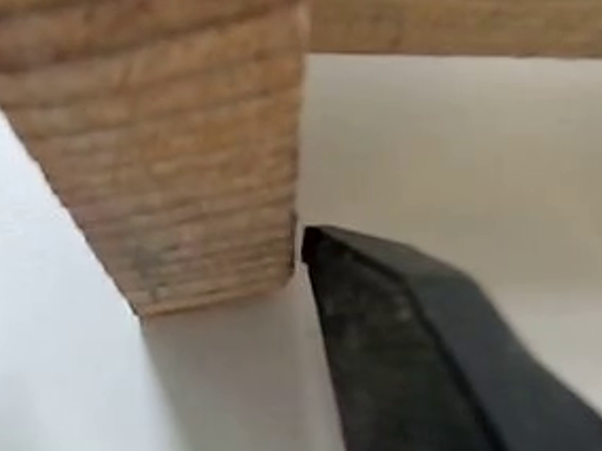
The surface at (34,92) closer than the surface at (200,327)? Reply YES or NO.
YES
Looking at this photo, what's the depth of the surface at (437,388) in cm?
approximately 6.7 cm
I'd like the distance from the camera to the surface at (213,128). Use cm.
approximately 6.2 cm
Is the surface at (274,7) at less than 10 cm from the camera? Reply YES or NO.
YES
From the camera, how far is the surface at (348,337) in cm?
approximately 8.9 cm
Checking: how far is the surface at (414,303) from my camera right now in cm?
approximately 7.3 cm
